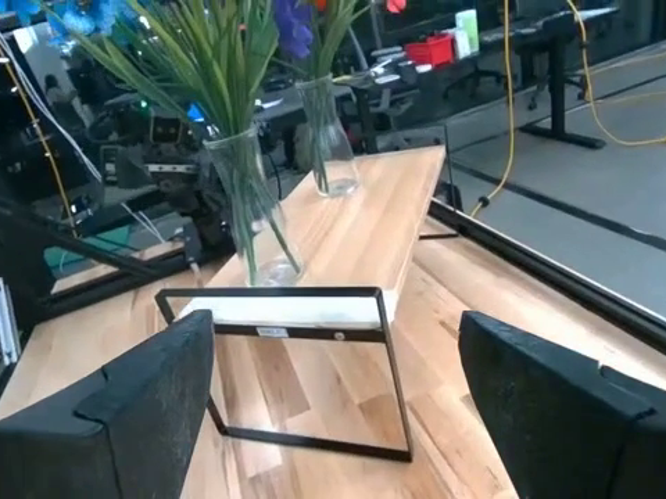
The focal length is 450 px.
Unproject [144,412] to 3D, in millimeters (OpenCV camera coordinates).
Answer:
(-29, 25, 67)

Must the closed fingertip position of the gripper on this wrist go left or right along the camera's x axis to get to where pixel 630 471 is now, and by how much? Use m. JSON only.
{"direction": "right", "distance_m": 0.036}

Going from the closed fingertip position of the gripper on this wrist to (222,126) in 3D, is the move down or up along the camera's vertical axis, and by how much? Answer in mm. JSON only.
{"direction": "up", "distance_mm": 113}

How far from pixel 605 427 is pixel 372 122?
9.202 feet

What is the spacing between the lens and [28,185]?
3332 millimetres

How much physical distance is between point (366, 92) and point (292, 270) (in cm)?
227.4

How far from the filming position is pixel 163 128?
64.3 centimetres

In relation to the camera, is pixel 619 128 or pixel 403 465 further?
pixel 619 128

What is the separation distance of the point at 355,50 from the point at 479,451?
353.2 cm

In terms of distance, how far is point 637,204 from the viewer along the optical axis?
2252mm

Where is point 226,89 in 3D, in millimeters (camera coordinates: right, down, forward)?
(-79, -119, 327)

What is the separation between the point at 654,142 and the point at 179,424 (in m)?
3.38

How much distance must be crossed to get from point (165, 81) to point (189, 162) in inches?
14.72

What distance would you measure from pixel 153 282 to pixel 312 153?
441mm

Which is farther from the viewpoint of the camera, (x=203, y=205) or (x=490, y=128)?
(x=490, y=128)

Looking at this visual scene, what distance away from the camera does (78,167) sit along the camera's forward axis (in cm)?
337.4

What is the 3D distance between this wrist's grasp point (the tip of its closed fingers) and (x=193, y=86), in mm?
273

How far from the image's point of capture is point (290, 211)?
1.837 feet

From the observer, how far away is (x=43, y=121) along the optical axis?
319.6 centimetres

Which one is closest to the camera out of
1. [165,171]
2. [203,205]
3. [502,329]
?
[502,329]

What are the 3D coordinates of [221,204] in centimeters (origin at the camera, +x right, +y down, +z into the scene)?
(-20.4, -8.2, 80.7)

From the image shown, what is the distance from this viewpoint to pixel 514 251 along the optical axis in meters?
0.61

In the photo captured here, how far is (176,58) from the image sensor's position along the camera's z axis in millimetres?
302

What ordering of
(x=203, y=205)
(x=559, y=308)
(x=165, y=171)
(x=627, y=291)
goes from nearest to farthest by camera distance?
(x=559, y=308) → (x=165, y=171) → (x=203, y=205) → (x=627, y=291)

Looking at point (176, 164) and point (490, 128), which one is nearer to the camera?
point (176, 164)

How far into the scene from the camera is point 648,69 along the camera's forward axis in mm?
3898

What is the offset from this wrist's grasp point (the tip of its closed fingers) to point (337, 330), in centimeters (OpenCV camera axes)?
(0.0, 4.2, 22.9)
